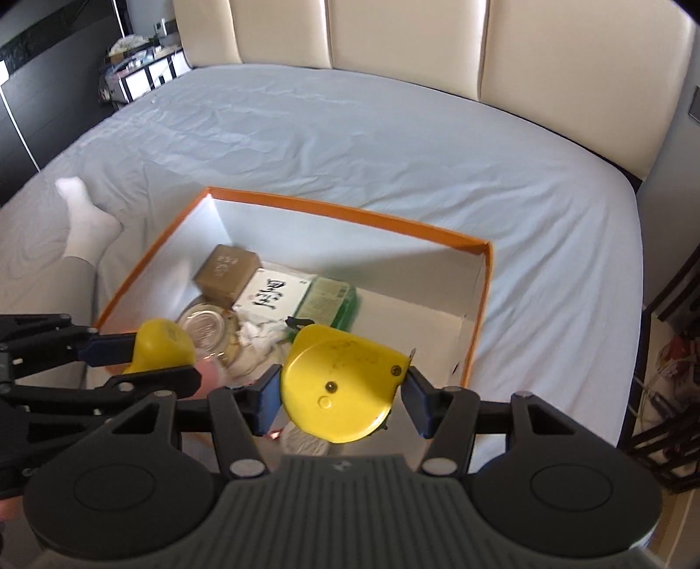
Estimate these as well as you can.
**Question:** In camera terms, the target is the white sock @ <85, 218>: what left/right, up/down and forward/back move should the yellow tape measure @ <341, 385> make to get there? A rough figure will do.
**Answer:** 18 inches to the left, 7 inches up and 12 inches forward.

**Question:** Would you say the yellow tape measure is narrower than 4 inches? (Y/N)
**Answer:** Y.

